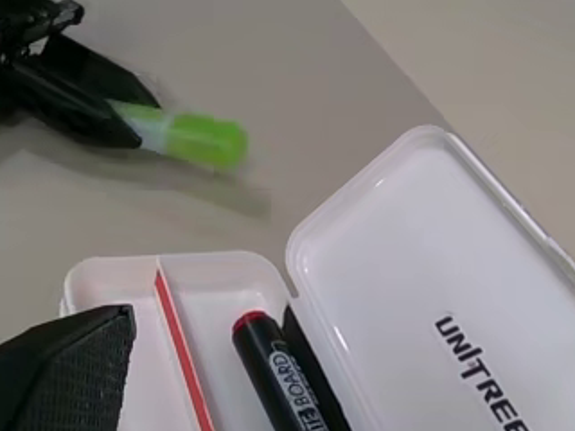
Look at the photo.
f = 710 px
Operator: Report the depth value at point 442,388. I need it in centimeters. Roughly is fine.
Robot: It's about 24 centimeters away.
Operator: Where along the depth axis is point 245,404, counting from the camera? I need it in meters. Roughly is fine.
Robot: Point 245,404 sits about 0.26 meters away.
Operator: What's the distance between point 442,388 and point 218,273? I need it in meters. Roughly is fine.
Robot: Close to 0.12 meters.
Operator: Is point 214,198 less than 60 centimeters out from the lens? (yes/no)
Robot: yes
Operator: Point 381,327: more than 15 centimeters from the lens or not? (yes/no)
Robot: yes
